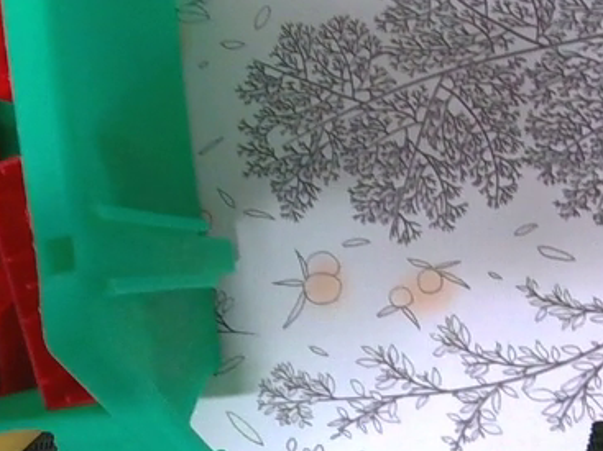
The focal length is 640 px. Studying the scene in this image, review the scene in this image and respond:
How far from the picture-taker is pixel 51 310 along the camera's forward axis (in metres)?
0.120

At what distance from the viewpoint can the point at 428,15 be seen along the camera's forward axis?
0.178 meters

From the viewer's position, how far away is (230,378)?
0.628 ft

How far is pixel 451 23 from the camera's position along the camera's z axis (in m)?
0.176

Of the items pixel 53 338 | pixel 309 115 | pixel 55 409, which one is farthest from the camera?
pixel 309 115

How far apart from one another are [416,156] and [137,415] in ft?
0.320

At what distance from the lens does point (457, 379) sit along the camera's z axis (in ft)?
0.558

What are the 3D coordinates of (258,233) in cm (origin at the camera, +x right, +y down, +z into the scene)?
(-1.3, 0.2, 19.1)

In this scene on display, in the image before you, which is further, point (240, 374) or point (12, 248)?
point (240, 374)

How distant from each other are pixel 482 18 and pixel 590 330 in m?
0.087

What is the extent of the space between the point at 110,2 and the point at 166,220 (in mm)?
55

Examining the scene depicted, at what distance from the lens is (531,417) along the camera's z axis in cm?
16.3

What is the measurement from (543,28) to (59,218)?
12.9 centimetres

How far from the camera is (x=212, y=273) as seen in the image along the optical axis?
173mm

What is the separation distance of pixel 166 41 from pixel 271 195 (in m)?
0.054

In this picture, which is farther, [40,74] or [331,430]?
[331,430]

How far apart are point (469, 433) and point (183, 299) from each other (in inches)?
3.27

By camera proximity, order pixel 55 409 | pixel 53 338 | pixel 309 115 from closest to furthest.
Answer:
1. pixel 53 338
2. pixel 55 409
3. pixel 309 115

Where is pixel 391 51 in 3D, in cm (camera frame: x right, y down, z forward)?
(2.6, -4.9, 18.1)

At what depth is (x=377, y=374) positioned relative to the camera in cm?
17.7

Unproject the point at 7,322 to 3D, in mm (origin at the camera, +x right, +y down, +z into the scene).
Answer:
(-84, 28, 186)

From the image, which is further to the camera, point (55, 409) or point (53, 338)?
point (55, 409)

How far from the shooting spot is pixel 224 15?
0.199 meters
